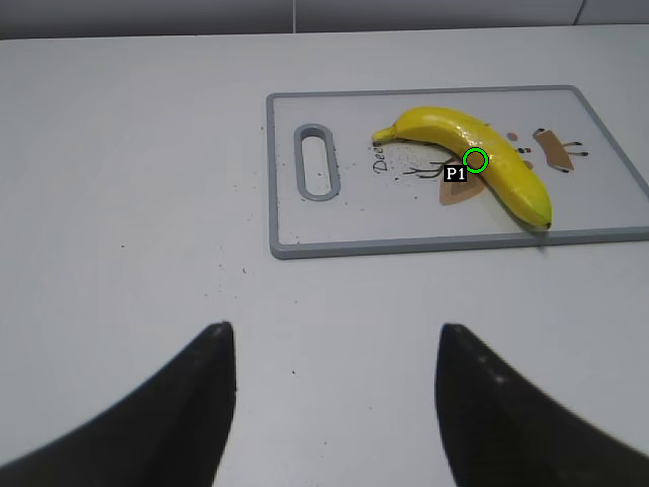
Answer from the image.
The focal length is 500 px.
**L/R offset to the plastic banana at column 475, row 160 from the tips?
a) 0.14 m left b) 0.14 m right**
b

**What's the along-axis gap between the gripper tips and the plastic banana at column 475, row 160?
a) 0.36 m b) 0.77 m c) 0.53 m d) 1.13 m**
a

